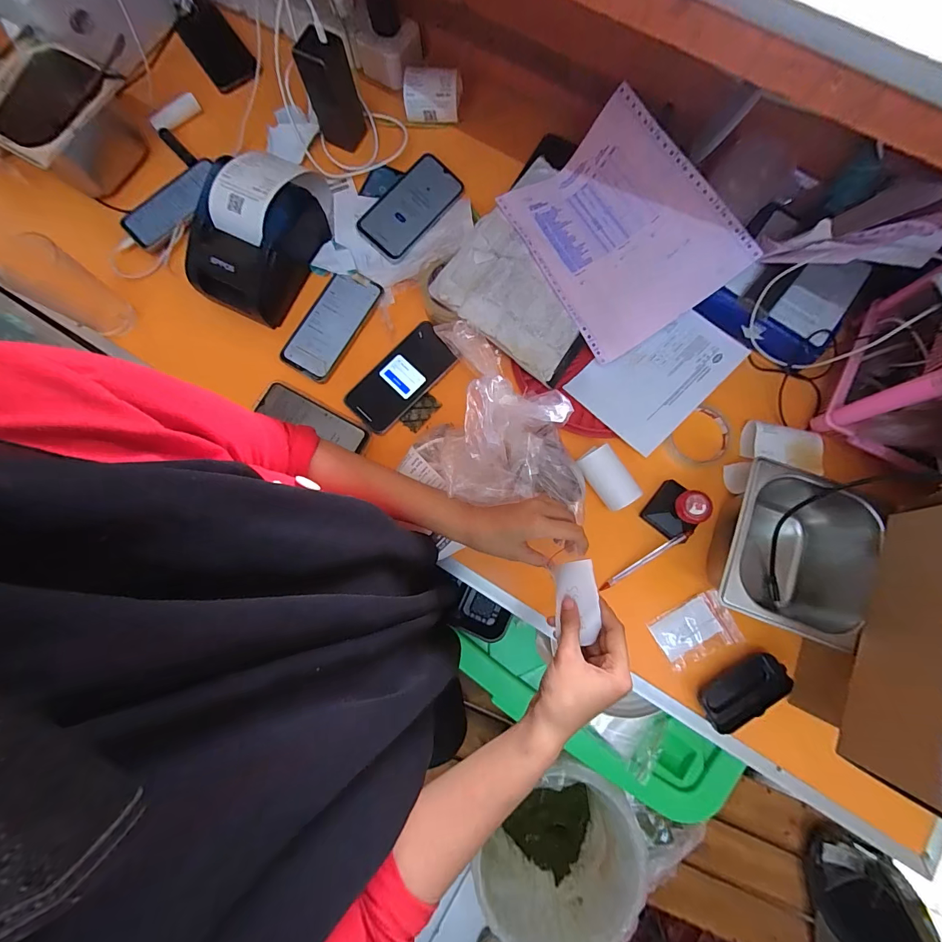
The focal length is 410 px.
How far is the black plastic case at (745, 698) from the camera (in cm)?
50.8
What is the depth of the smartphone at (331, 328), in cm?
59.2
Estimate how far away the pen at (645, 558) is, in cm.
53.1
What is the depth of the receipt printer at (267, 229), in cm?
56.0
